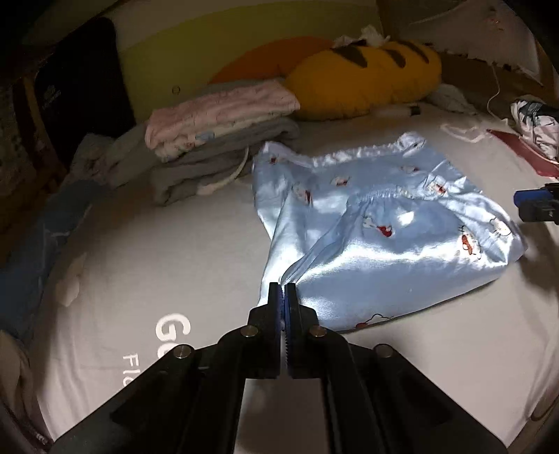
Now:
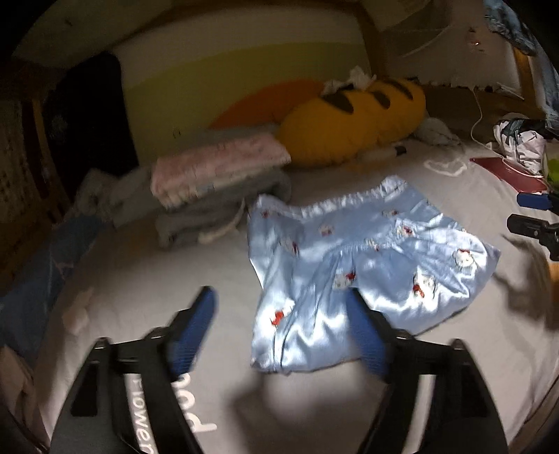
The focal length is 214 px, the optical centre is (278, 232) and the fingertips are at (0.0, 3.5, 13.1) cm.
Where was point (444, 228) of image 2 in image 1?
[473, 193]
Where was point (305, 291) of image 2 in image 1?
[327, 239]
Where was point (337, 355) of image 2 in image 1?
[366, 311]
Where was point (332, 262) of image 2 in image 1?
[360, 207]
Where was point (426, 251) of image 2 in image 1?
[463, 212]
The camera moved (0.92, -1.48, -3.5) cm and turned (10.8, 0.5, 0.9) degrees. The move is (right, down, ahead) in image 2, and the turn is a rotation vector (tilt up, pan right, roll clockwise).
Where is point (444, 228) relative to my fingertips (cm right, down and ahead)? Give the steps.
In image 1: (473, 193)
Lens distortion: too large to triangulate
Depth ≈ 19.9 cm
Right of the camera ≈ 19.8 cm
Down from the camera ≈ -0.4 cm
From the fingertips = (right, down, depth) − fingertips = (19.8, -0.4, 19.9) − (0.0, 3.5, 13.1) = (19.8, -3.9, 6.8) cm
Between the fingers? no
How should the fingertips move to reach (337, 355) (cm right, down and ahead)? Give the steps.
In image 1: (366, 311)
Lens distortion: noticeable, but triangulation still works here
With the camera's turn undone = (366, 311) rotated by (-10.8, -0.5, -0.9) degrees = (374, 359)
Parallax in x = 374 − 337 = 37 px
Pixels from centre = 374 − 278 = 96 px
Depth = (focal length × move right − pixels from centre × move ahead) / parallax = (214 × 0.92 − 96 × (-3.5)) / 37 = (196.88 − (-336)) / 37 = 532.88 / 37 = 14.4 cm
Right of the camera ≈ 4.6 cm
Down from the camera ≈ 9.7 cm
From the fingertips = (right, down, depth) − fingertips = (4.6, 9.7, 14.4) − (0.0, 3.5, 13.1) = (4.6, 6.2, 1.3) cm
Between the fingers? no
